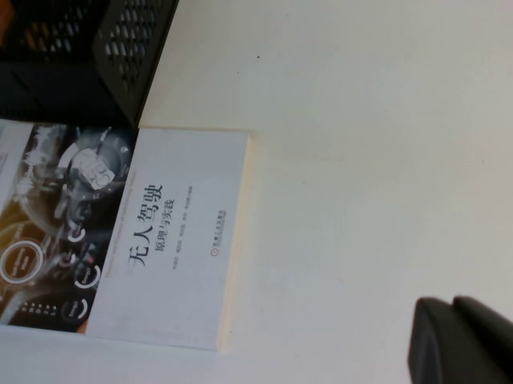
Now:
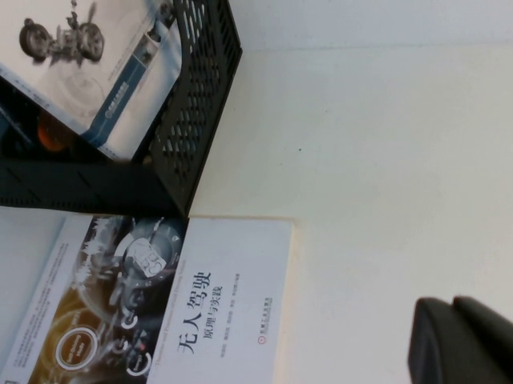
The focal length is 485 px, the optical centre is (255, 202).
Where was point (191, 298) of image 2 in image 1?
[142, 211]
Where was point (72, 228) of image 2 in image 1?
[11, 137]
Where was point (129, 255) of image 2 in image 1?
[74, 167]
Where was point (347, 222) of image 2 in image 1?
[305, 135]
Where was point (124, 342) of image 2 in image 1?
[71, 255]
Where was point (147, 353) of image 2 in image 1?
[95, 266]
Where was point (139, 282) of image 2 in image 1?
[86, 194]
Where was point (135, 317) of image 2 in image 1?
[83, 230]
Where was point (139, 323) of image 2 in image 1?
[87, 236]
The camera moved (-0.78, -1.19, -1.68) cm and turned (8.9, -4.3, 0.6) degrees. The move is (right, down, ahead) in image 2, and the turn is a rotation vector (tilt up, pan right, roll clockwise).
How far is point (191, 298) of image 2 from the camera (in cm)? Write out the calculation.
In image 1: (142, 211)
Lens distortion: small
Corrected for the turn = (142, 211) rotated by (-8.9, 4.3, -0.6) degrees = (179, 288)
Shift in x = 179 - 191 = -12 px
Pixels from centre = 179 - 255 = -76 px
Depth = (focal length · move right - pixels from centre · move ahead) / shift = (485 · (-0.78) - (-76) · (-1.68)) / (-12) = (-378.3 - 127.68) / (-12) = -505.98 / (-12) = 42.2 cm
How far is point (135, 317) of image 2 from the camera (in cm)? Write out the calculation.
In image 1: (83, 230)
Lens distortion: small
Corrected for the turn = (83, 230) rotated by (-8.9, 4.3, -0.6) degrees = (121, 307)
Shift in x = 121 - 135 = -14 px
Pixels from centre = 121 - 255 = -134 px
Depth = (focal length · move right - pixels from centre · move ahead) / shift = (485 · (-0.78) - (-134) · (-1.68)) / (-14) = (-378.3 - 225.12) / (-14) = -603.42 / (-14) = 43.1 cm
